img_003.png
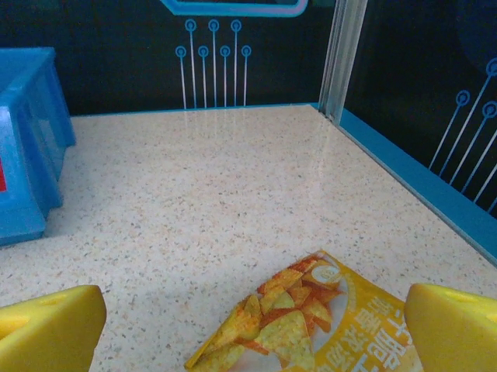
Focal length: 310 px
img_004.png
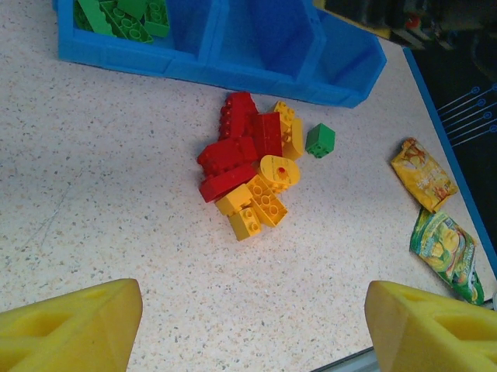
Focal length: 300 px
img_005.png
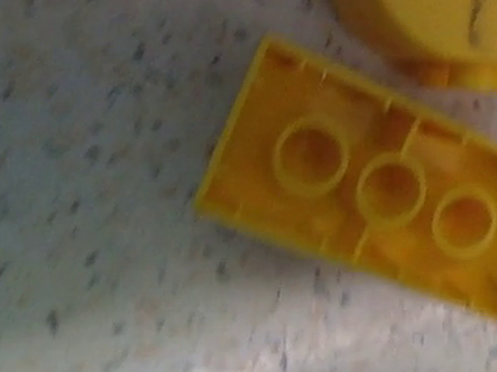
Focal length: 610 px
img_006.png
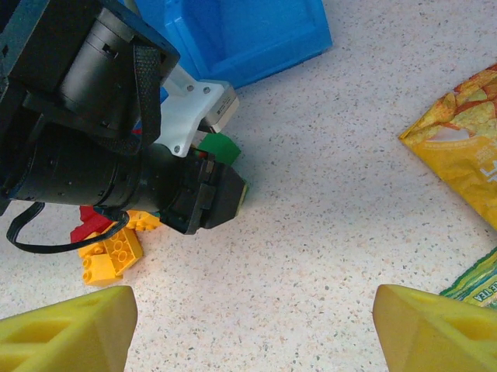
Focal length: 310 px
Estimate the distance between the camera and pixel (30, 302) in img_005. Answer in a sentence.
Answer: Pixel (30, 302) in img_005 appears at a camera distance of 127 mm.
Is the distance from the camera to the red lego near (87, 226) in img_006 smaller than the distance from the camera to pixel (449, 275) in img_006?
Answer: No.
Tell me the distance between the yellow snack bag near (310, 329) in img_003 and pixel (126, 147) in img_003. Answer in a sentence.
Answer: In the real scene, the yellow snack bag near (310, 329) in img_003 and pixel (126, 147) in img_003 are separated by 330 mm, point to point.
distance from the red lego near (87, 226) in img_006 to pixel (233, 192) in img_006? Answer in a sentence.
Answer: The red lego near (87, 226) in img_006 and pixel (233, 192) in img_006 are 218 mm apart.
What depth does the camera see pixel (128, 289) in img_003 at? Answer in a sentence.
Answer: The photo places pixel (128, 289) in img_003 at a depth of 223 mm.
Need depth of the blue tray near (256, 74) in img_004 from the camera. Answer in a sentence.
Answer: From where the picture was taken, the blue tray near (256, 74) in img_004 is about 404 mm away.
